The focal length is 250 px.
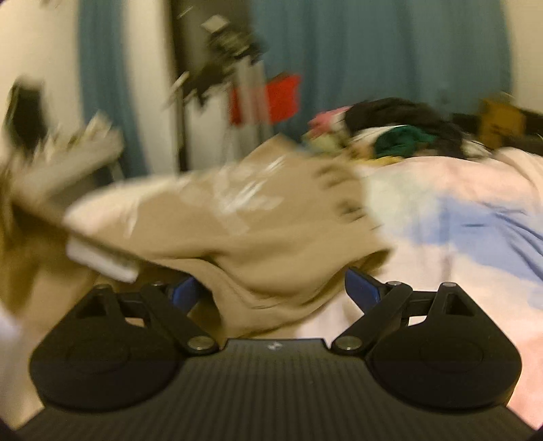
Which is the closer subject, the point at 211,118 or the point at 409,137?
the point at 409,137

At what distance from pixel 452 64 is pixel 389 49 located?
1.413 ft

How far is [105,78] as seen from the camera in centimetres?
125.5

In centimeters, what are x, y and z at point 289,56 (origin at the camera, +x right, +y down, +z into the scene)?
(7.5, -84.2, 118.7)

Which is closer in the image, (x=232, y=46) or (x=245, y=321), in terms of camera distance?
(x=245, y=321)

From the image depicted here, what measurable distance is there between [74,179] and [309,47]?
172.5cm

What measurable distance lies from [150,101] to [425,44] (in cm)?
175.8

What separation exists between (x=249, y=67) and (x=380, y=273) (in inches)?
34.36

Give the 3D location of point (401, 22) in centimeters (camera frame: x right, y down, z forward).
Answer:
(71.9, -107.2, 99.5)

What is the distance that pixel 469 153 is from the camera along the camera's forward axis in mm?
862

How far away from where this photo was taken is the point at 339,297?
0.561ft

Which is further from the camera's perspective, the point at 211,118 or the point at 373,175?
the point at 211,118

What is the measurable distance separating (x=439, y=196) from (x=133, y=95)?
5.939ft

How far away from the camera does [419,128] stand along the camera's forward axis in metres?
0.91

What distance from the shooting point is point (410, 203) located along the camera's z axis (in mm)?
316

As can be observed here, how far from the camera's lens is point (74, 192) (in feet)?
4.39

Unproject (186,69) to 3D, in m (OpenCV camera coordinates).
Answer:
(-0.609, -0.965, 1.446)

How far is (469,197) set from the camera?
303 mm

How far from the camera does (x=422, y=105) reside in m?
0.90

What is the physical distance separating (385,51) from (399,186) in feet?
3.96

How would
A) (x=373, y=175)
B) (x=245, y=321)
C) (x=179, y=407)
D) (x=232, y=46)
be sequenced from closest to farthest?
(x=179, y=407) < (x=245, y=321) < (x=373, y=175) < (x=232, y=46)

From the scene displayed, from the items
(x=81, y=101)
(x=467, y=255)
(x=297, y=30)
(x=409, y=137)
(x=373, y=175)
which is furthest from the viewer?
(x=81, y=101)

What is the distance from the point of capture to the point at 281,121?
1.33m
